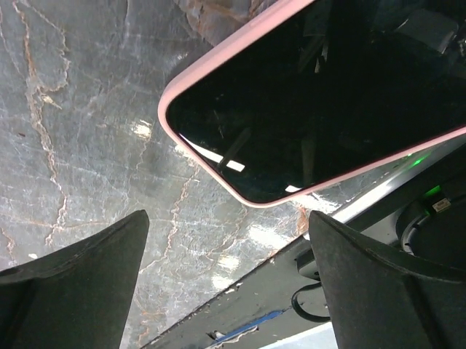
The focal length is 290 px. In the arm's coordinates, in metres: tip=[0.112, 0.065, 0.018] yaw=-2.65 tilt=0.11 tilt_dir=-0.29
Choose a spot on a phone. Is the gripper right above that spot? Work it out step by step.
Phone: at (325, 90)
Where the gripper would land: (229, 197)
Gap right in the image ≈ 0.034 m
Gap up in the image ≈ 0.072 m
Image right, in the arm's axes = (cos(yaw), sin(yaw)) = (cos(-2.65), sin(-2.65)) = (-0.882, -0.472)
Image up, in the arm's axes = (-sin(yaw), cos(yaw)) = (0.472, -0.882)
Move = gap right × image right + gap up × image up = 0.034 × (-0.882, -0.472) + 0.072 × (0.472, -0.882) = (0.004, -0.080) m
Goal = tip + move = (0.112, 0.065) + (0.004, -0.080) = (0.116, -0.015) m
Distance to move = √(0.004² + (-0.080)²) = 0.080 m
Lined up (within 0.02 m)? 0.080 ≥ 0.02, so no
